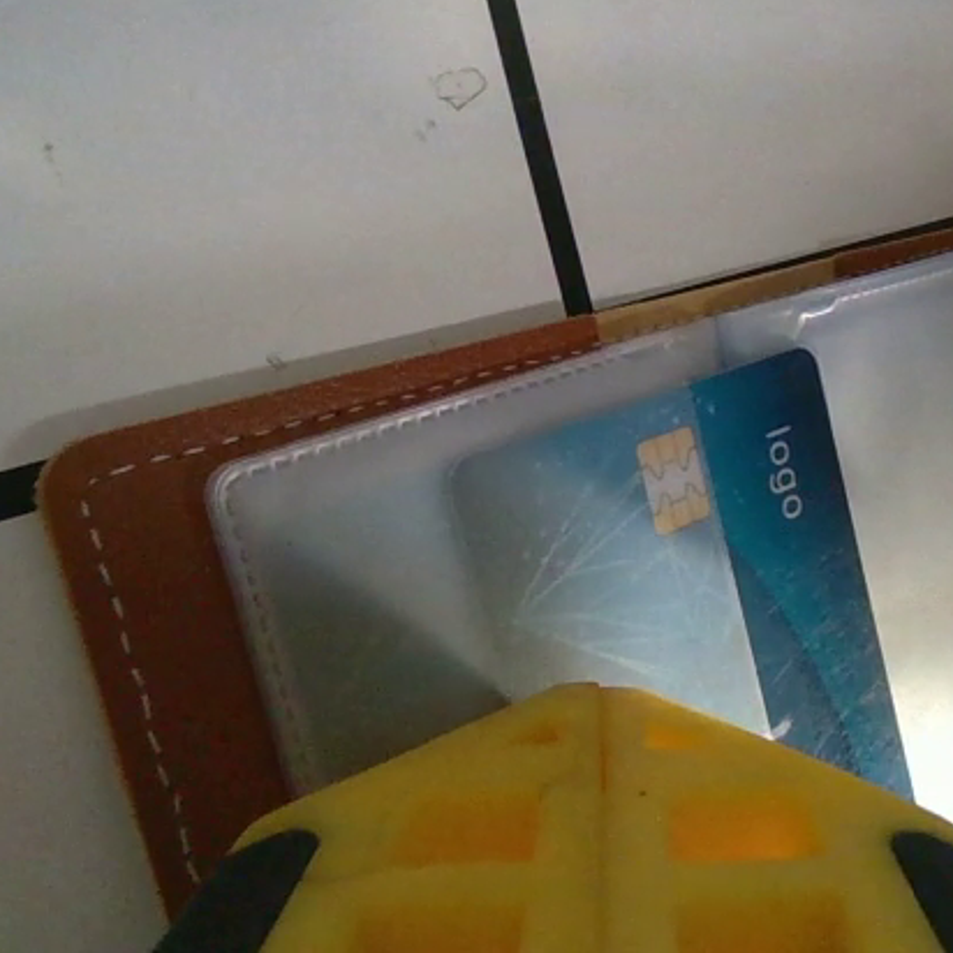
From the viewpoint of the camera, is the blue credit card to the right or left of the card holder at pixel (130,607)? Answer: Right.
Hey, if I want the gripper to line up with the card holder at pixel (130,607), should it head down or up in the picture? Answer: Up.
